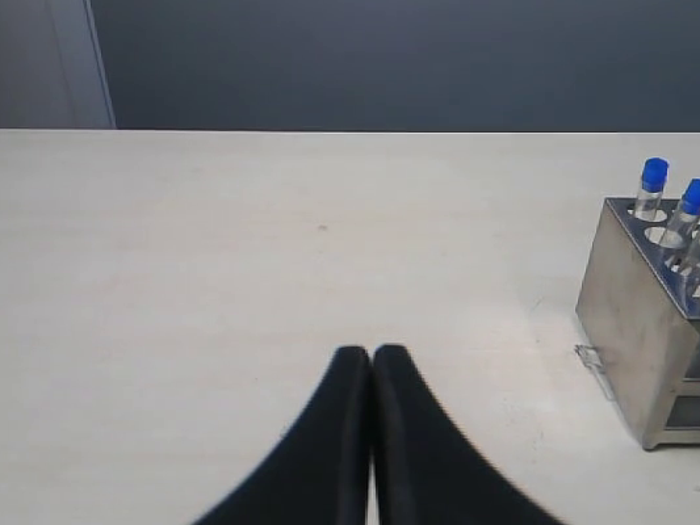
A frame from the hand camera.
foreground pick, pixel (339,197) vs pixel (183,469)	pixel (183,469)
range pixel (617,387) to pixel (339,197) (centimeters)	29
pixel (512,251) camera distance (centimeters)	51
pixel (76,507)/pixel (617,387) farther from lens	pixel (617,387)
